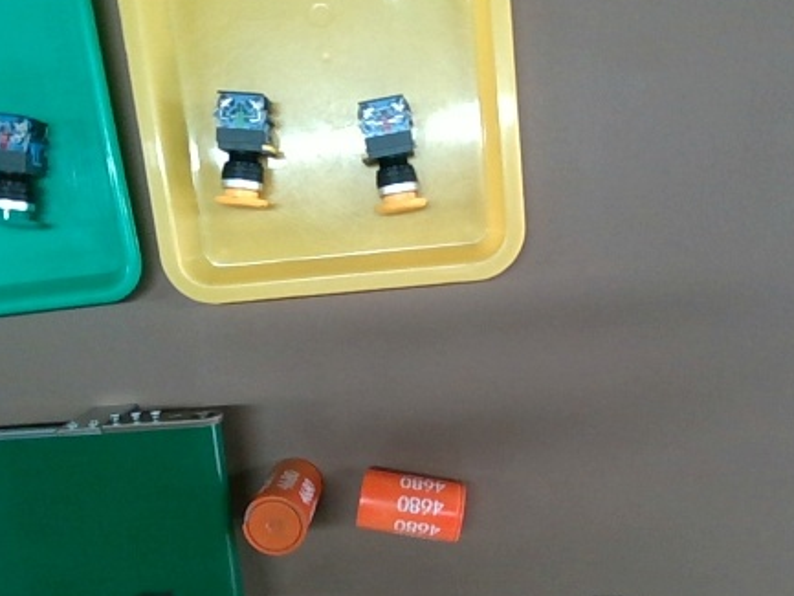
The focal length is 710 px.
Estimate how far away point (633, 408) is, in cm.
56.4
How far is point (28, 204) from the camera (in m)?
0.511
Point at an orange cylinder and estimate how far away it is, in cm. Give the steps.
Location: (279, 514)
Opposite edges: (259, 494), (311, 520)
Size in pixels = sqrt((311 - 259)^2 + (520 - 494)^2) = 58 px
Actual size ≈ 3.9 cm
Depth = focal length * actual size / size in pixels = 710 * 3.9 / 58 = 47.7 cm
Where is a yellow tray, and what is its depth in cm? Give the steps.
Location: (325, 13)
Opposite edges: (137, 110), (514, 86)
Size in pixels = sqrt((514 - 137)^2 + (110 - 86)^2) = 378 px
Actual size ≈ 26.5 cm
Depth = focal length * actual size / size in pixels = 710 * 26.5 / 378 = 49.8 cm
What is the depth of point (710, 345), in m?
0.554
